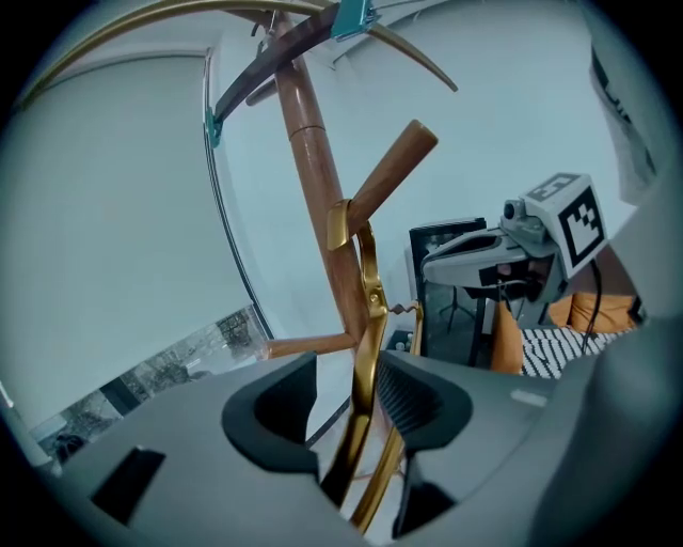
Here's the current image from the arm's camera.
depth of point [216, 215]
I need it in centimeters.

It's about 61.5 cm away.

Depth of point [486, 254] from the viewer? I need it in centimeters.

I'd estimate 12.1 cm.

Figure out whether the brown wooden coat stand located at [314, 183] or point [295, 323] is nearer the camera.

That would be the brown wooden coat stand located at [314, 183].

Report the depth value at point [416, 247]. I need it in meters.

Roughly 0.841 m.

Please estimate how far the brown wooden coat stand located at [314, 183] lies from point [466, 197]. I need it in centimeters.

Somewhere around 120.7 cm.

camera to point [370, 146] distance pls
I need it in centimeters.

Depth: 109.7 cm.

